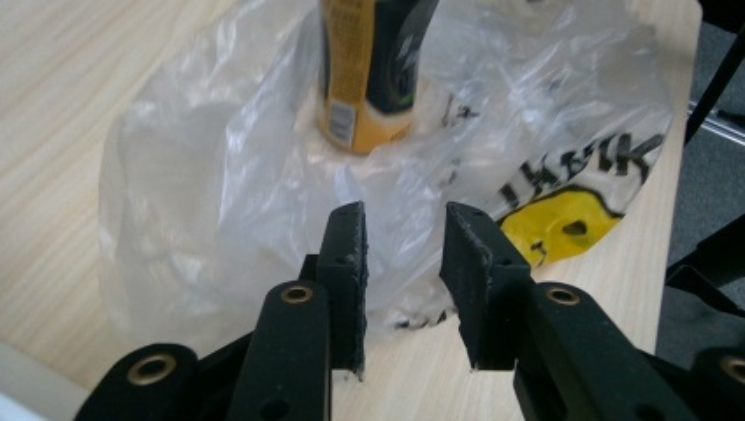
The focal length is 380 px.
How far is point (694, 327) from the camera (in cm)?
30.0
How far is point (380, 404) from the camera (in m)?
0.179
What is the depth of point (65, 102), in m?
0.236
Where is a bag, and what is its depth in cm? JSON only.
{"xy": [578, 158], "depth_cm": 18.8}
